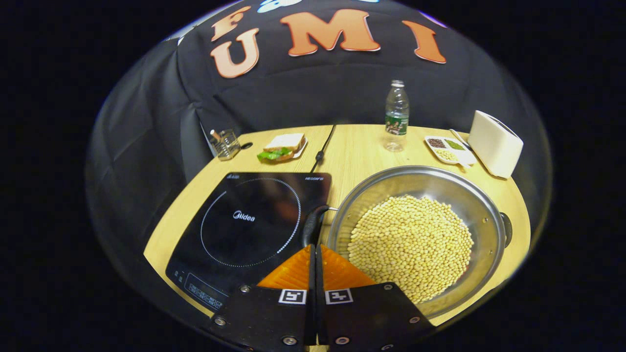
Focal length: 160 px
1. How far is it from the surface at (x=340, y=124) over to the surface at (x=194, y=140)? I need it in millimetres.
~750 mm
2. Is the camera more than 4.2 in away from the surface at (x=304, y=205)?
Yes.
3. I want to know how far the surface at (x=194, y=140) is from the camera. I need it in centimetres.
Approximately 63.4 cm.
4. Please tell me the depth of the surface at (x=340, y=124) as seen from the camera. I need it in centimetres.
Approximately 57.9 cm.
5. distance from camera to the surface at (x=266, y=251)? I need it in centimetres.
That's 17.7 cm.
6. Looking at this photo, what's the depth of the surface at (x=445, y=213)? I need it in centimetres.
It's about 18.9 cm away.
